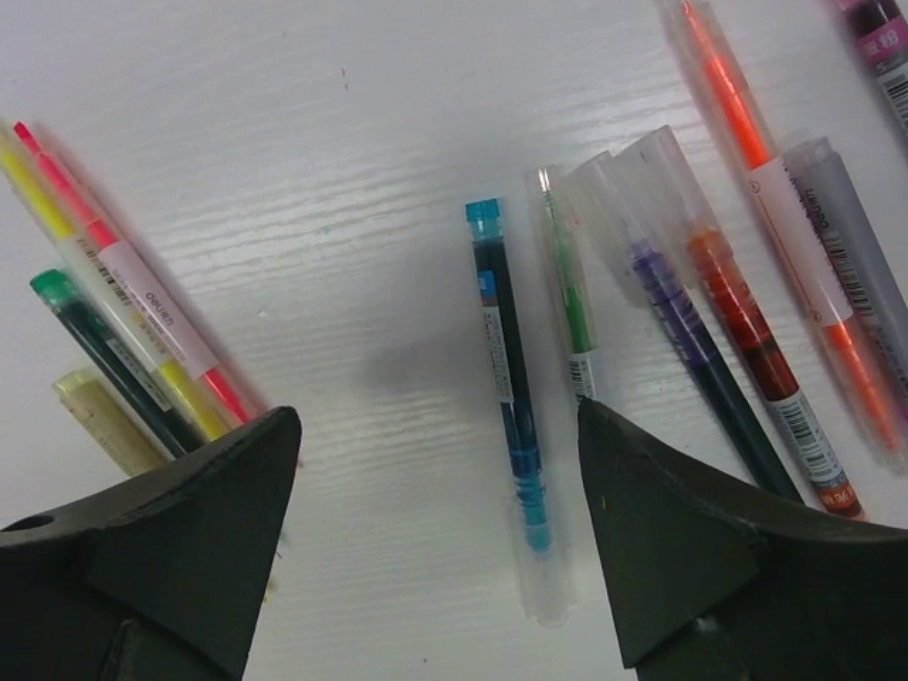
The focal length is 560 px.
How far away from the fingertips is the blue pen @ (511, 412) (centimeters)?

approximately 2.9 centimeters

How far must the jaws travel forward to reach the level of the green pen @ (571, 304) (centimeters)?

approximately 3.1 centimeters

I need to line up with the green pen @ (571, 304). How far sideways (centimeters)?

right 3.8 centimeters

